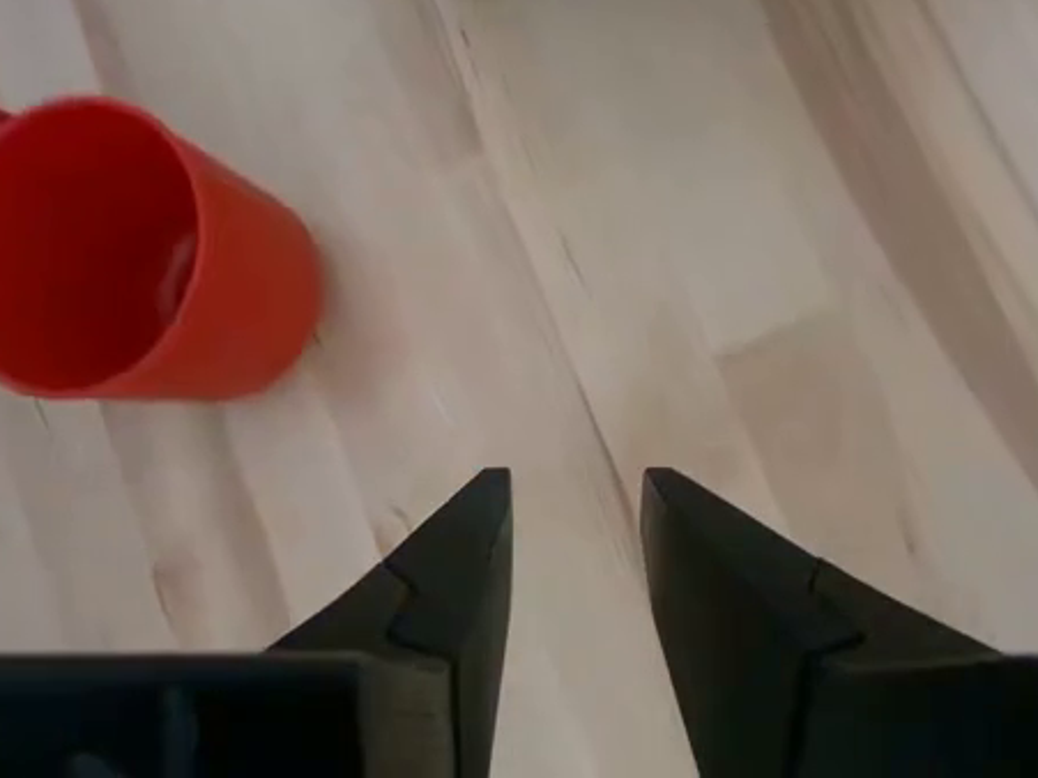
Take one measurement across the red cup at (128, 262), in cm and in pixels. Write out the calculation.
Actual size ≈ 8.1 cm
Endpoints: (128, 104), (128, 397)
Size in pixels = 397 − 104 = 293 px
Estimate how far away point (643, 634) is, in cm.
26.1
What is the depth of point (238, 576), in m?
0.287
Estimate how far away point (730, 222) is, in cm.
26.6
